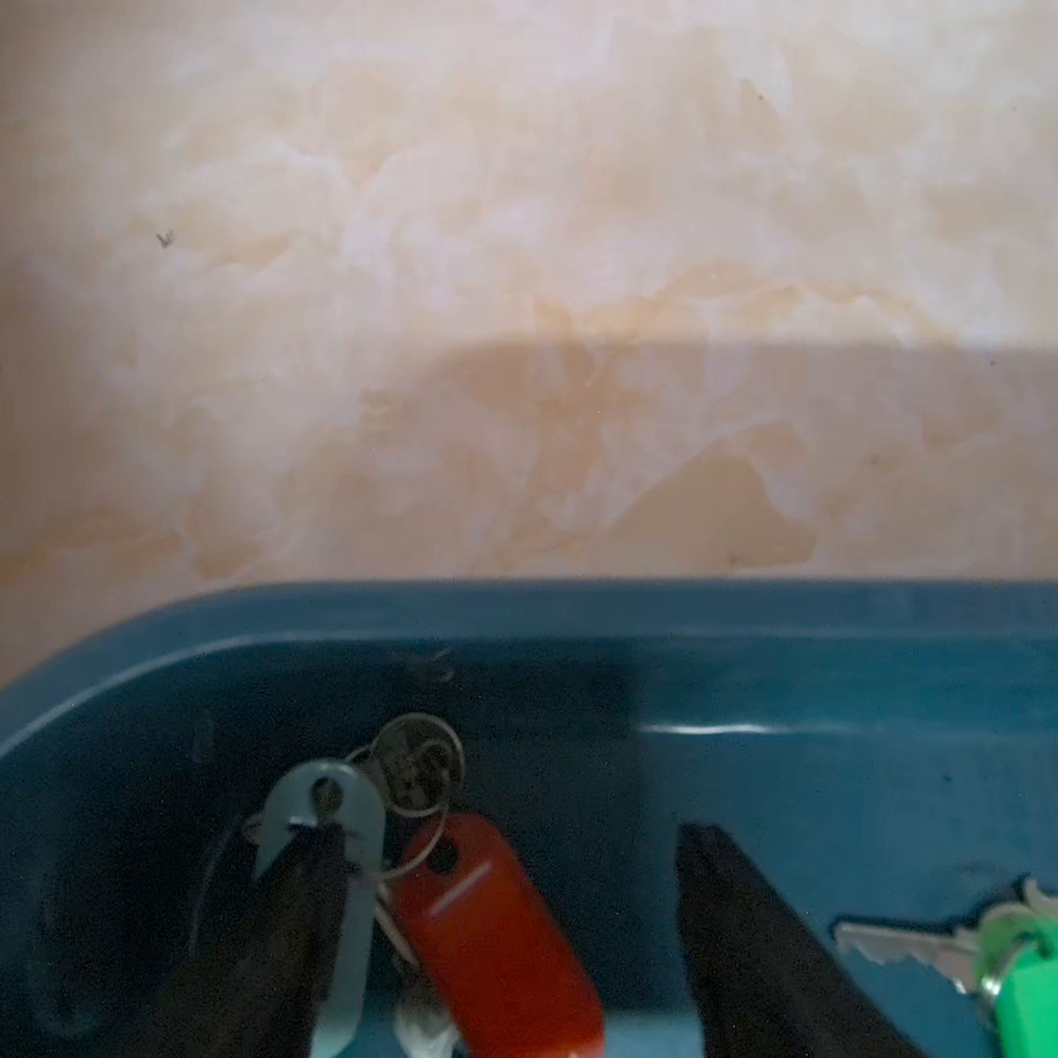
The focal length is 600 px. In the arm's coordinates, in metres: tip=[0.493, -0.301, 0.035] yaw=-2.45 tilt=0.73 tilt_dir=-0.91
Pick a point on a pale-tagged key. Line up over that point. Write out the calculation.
Pale-tagged key: at (333, 806)
Where the gripper would land: (504, 839)
Error right in the picture ≈ -0.031 m
Error up in the picture ≈ 0.005 m
Picture right, in the arm's axes = (cos(yaw), sin(yaw)) = (cos(-2.45), sin(-2.45)) = (-0.770, -0.638)
Picture up, in the arm's axes = (-sin(yaw), cos(yaw)) = (0.638, -0.770)
Move = error right × picture right + error up × picture up = -0.031 × (-0.770, -0.638) + 0.005 × (0.638, -0.770) = (0.027, 0.016) m
New position = tip + move = (0.493, -0.301) + (0.027, 0.016) = (0.520, -0.285) m
Distance to move = √(0.027² + 0.016²) = 0.031 m
Lined up already (within 0.02 m)? 0.031 ≥ 0.02, so no
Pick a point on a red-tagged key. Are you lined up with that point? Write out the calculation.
Red-tagged key: at (491, 934)
Where the gripper would land: (504, 839)
Error right in the picture ≈ -0.002 m
Error up in the picture ≈ -0.014 m
Picture right, in the arm's axes = (cos(yaw), sin(yaw)) = (cos(-2.45), sin(-2.45)) = (-0.770, -0.638)
Picture up, in the arm's axes = (-sin(yaw), cos(yaw)) = (0.638, -0.770)
Move = error right × picture right + error up × picture up = -0.002 × (-0.770, -0.638) + (-0.014) × (0.638, -0.770) = (-0.007, 0.012) m
New position = tip + move = (0.493, -0.301) + (-0.007, 0.012) = (0.486, -0.289) m
Distance to move = √((-0.007)² + 0.012²) = 0.014 m
Lined up (within 0.02 m)? 0.014 < 0.02, so yes
